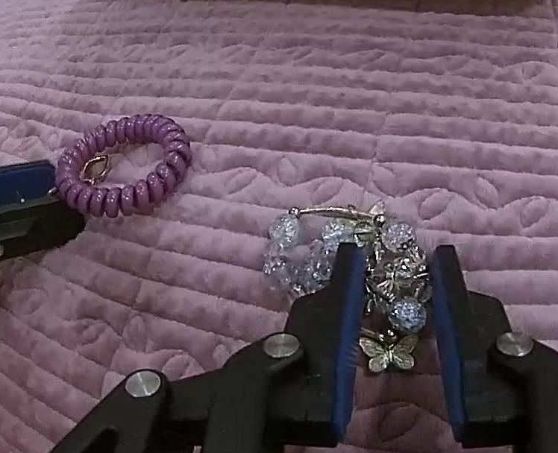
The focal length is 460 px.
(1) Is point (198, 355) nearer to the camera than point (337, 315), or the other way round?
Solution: Point (337, 315)
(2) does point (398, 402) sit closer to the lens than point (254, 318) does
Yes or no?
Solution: Yes
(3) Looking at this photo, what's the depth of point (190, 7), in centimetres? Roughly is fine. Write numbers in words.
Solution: Twenty-three centimetres
